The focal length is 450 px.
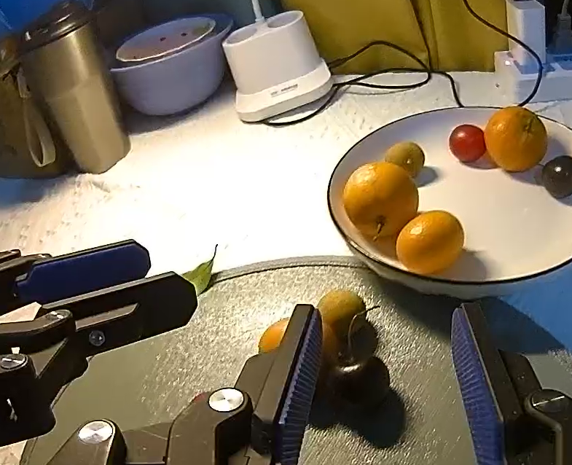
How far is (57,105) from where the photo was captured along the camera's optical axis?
38.5 centimetres

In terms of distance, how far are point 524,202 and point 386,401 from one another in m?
0.15

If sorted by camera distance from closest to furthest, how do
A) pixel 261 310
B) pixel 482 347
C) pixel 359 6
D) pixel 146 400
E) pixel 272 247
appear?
pixel 482 347 < pixel 146 400 < pixel 261 310 < pixel 272 247 < pixel 359 6

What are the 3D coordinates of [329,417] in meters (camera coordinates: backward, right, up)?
(-0.196, 0.017, -0.086)

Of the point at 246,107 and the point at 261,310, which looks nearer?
the point at 261,310

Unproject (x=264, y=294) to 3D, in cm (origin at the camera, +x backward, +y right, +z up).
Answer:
(-26.6, -1.4, -3.6)

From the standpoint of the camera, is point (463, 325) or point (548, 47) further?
point (548, 47)

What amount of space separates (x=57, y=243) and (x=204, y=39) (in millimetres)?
253

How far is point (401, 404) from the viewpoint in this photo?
0.625 feet

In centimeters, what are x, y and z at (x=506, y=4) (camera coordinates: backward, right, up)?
(-34.1, 19.7, 21.3)

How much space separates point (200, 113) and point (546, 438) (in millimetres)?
473

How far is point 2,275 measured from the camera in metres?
0.16

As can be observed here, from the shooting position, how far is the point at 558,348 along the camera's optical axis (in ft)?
0.59

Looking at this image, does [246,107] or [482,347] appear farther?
[246,107]

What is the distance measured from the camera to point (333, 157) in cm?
35.8

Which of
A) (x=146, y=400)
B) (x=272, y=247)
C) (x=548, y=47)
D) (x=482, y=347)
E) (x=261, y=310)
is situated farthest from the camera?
(x=548, y=47)

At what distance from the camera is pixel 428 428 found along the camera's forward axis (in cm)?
17.7

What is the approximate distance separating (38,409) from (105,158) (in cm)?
38.2

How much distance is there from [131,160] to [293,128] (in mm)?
173

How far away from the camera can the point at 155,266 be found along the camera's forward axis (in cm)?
31.3

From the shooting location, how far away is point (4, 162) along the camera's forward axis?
0.47m

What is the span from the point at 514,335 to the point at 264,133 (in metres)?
0.29

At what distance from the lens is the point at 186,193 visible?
0.37 m
